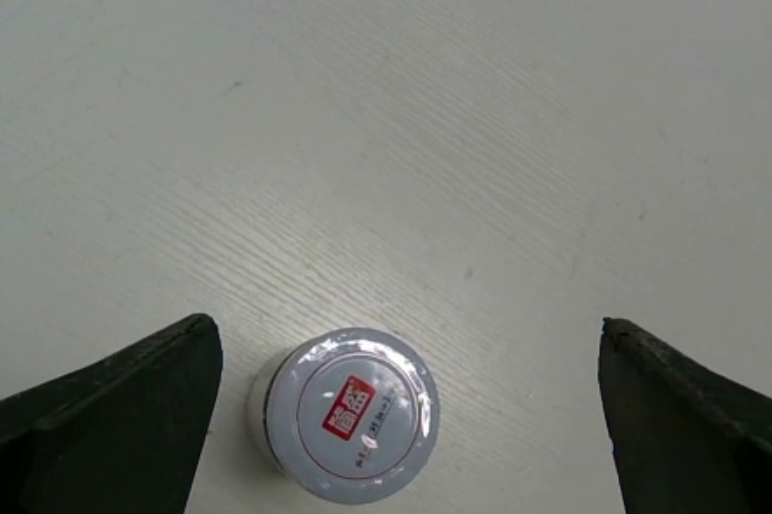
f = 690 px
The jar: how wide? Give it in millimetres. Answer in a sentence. It measures about 61mm.
